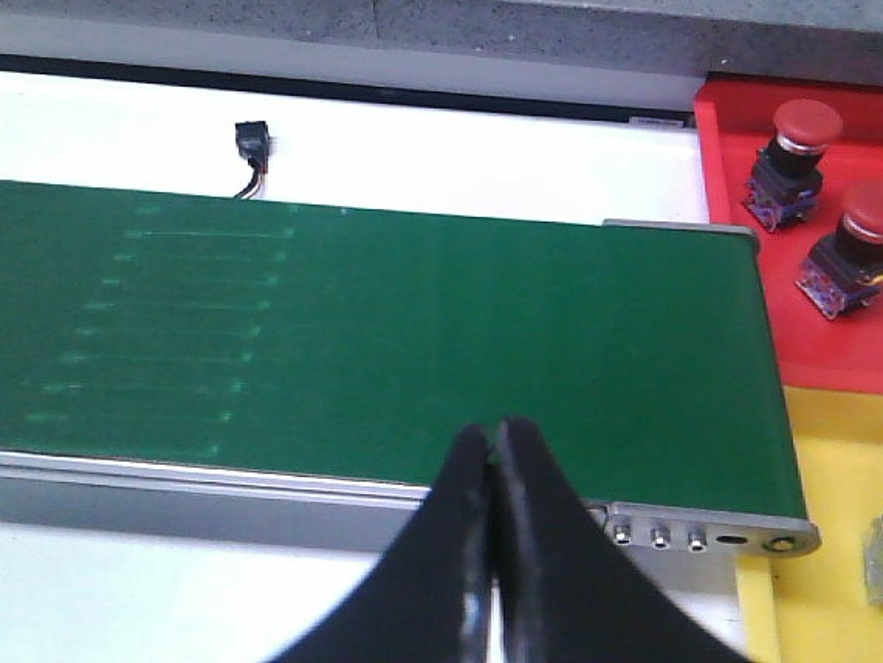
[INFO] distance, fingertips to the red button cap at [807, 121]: 37.9 cm.
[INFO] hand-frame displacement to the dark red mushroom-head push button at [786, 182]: Right by 16.9 cm, down by 3.8 cm, forward by 34.8 cm.
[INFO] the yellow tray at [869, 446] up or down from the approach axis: Down.
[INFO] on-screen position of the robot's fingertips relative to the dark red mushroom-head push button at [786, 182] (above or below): Below.
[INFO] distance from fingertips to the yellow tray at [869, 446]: 32.9 cm.
